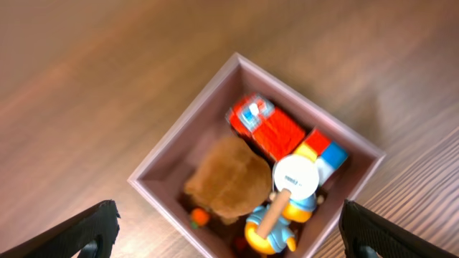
Operator: Check the distance from my fingertips to the brown plush. (Unit: centimeters) Answer in JSON.
Robot: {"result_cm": 17.2}
Operator: How much farther forward along the tool axis is the multicoloured cube near (319, 149) than the fingertips? (Unit: centimeters) Answer in JSON.
Robot: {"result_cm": 17.0}
Operator: what's the side-to-side gap from the fingers to the multicoloured cube near (319, 149)
(Unit: centimeters) Answer in JSON. Count left as positive.
Robot: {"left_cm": -10.8}
